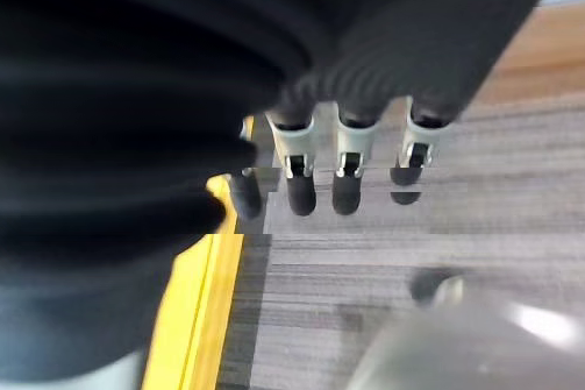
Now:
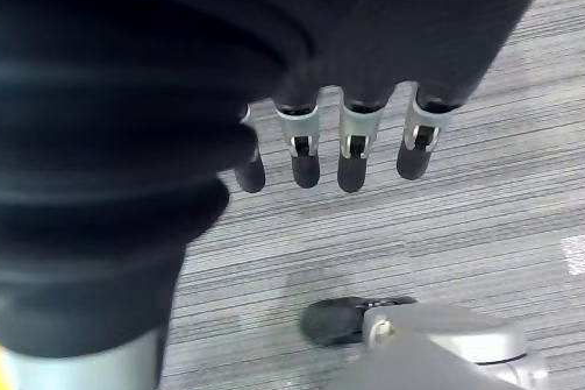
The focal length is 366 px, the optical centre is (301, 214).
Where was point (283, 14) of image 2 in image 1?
on the gripper
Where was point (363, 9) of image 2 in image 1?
on the gripper
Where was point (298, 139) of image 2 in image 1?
moved
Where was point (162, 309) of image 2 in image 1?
on the gripper
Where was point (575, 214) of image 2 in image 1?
out of view
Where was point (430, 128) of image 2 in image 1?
on the gripper
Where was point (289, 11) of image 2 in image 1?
on the gripper
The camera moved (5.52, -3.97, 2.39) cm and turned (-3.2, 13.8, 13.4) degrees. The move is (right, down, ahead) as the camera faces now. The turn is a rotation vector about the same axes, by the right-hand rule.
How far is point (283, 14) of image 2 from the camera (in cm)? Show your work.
Same point in image 1: it moves with the camera, so can't triangulate
Depth ≈ 6.6 cm
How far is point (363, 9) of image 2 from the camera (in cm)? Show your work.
Same point in image 1: it moves with the camera, so can't triangulate
Depth ≈ 7.4 cm
